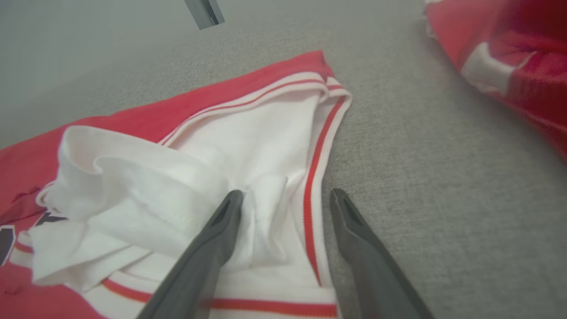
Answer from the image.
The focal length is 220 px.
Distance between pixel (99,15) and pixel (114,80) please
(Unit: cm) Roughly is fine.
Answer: About 52 centimetres.
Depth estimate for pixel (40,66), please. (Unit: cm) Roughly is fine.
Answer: About 67 centimetres.
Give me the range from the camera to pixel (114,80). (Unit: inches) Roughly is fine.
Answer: About 10 inches.
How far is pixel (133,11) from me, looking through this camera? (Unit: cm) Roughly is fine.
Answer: About 54 centimetres.
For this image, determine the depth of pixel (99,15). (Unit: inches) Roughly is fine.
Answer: About 22 inches.
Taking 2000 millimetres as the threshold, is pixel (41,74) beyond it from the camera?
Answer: Nope.
